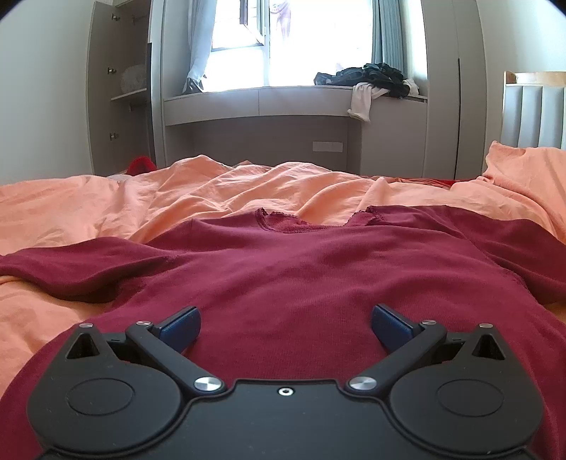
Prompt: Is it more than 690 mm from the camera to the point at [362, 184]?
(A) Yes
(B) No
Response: B

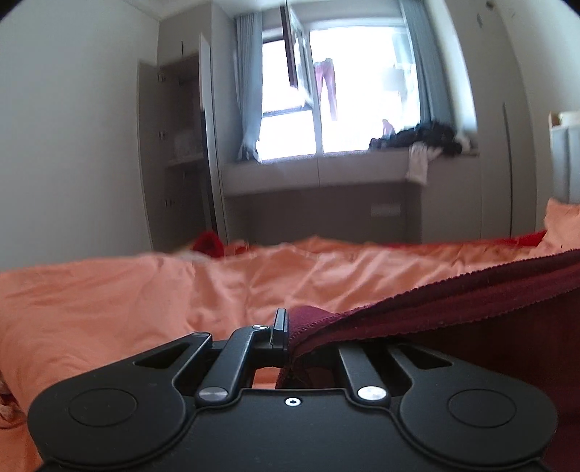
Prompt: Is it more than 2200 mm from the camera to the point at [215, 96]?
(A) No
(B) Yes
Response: A

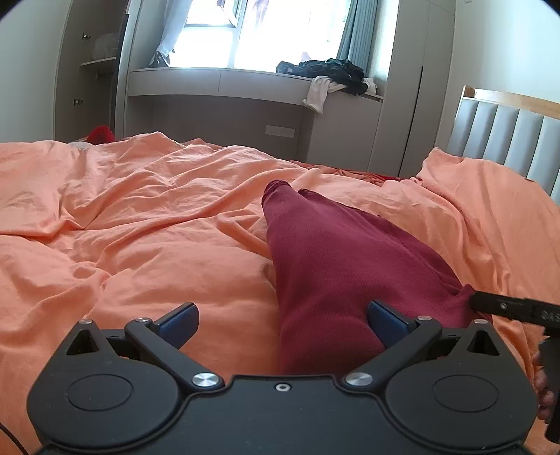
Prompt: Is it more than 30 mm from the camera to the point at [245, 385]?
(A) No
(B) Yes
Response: B

